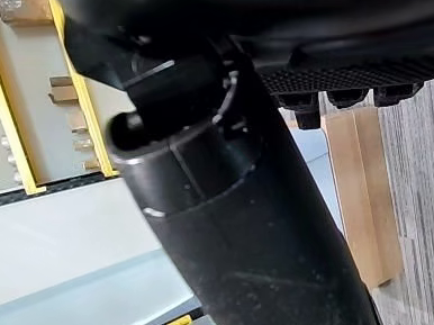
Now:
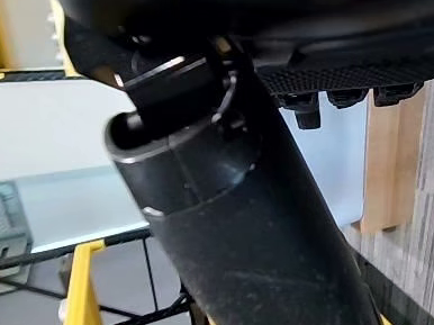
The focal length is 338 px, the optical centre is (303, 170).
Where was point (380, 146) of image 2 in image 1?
[354, 203]
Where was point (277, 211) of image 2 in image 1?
on the gripper
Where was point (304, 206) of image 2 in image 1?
on the gripper
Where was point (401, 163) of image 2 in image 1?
[379, 215]
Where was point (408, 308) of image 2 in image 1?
out of view
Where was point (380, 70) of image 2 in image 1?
on the gripper
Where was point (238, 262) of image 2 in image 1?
on the gripper
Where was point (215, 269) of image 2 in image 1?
on the gripper
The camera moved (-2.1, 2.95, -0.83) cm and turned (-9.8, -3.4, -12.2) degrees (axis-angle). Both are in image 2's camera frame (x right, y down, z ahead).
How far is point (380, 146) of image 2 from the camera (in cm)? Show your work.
In image 1: (354, 203)
Lens distortion: small
Corrected for the turn = (354, 203) rotated by (9.8, 3.4, 12.2) degrees = (372, 158)
Disparity in y = 158 - 146 = 12 px
Pixels from centre = 158 - 170 = -12 px
Depth = (focal length * move down - pixels from centre * move ahead) / disparity = (338 * 2.95 - (-12) * (-0.83)) / 12 = (997.1 - 9.96) / 12 = 987.14 / 12 = 82.3 cm
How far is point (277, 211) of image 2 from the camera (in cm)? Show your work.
In image 1: it moves with the camera, so can't triangulate
Depth ≈ 6.0 cm
